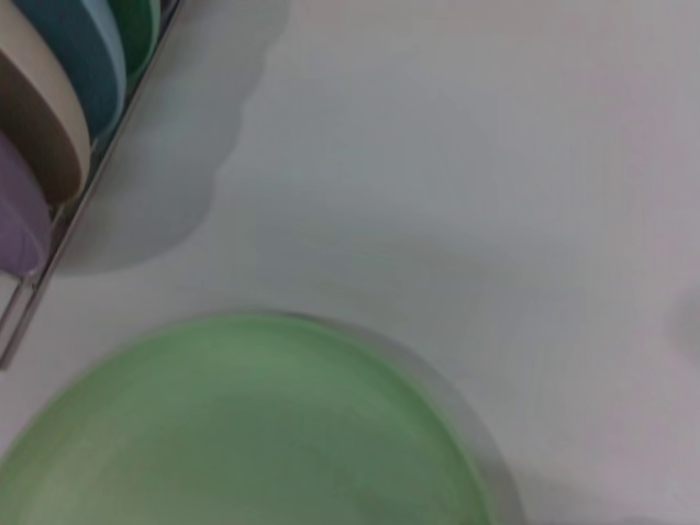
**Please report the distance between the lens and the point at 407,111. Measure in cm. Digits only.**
31.0

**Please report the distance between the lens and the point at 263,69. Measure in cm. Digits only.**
33.5

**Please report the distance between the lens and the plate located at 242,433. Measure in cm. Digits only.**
27.3

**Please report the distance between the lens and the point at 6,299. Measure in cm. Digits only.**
31.0

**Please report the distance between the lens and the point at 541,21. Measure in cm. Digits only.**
31.3

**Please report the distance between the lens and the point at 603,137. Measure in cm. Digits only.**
28.8

